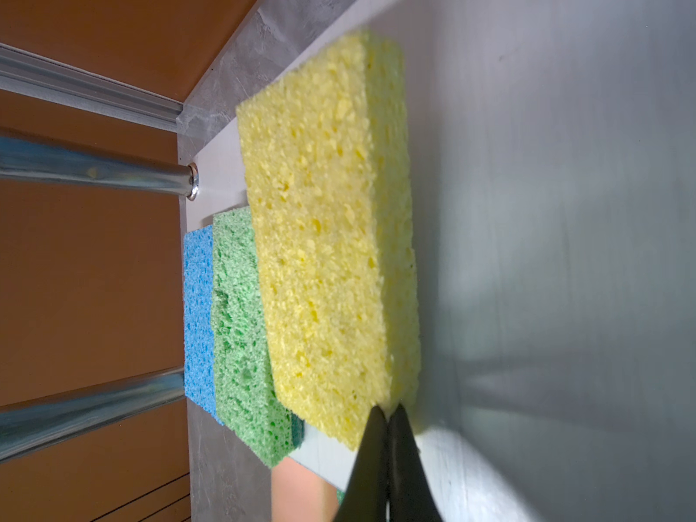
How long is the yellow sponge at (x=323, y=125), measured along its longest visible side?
approximately 11.7 cm
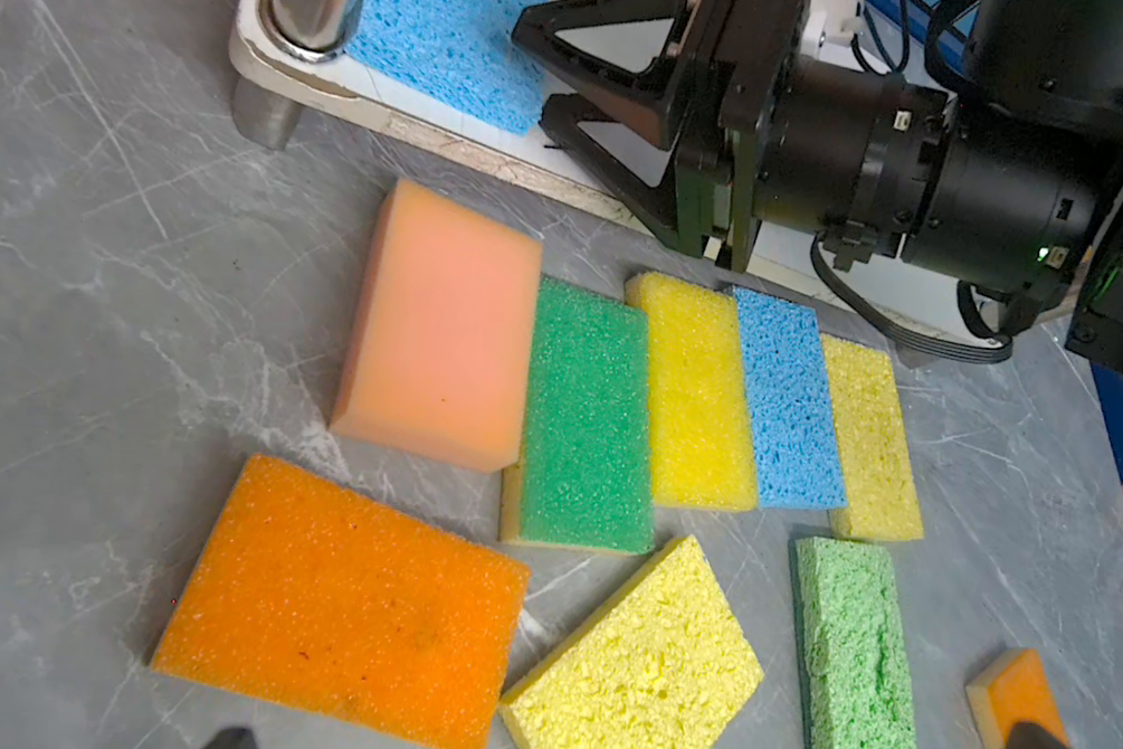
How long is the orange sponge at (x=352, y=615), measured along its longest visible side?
approximately 11.3 cm
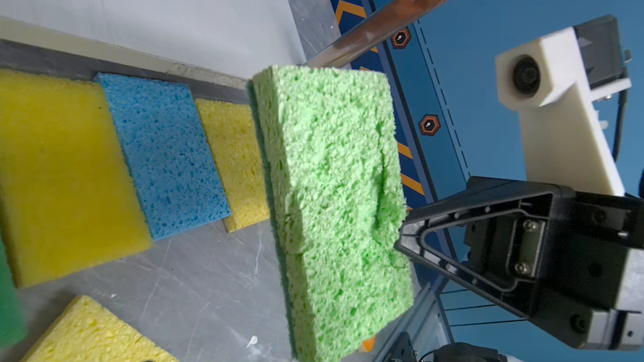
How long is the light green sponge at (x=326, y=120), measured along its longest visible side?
approximately 11.4 cm
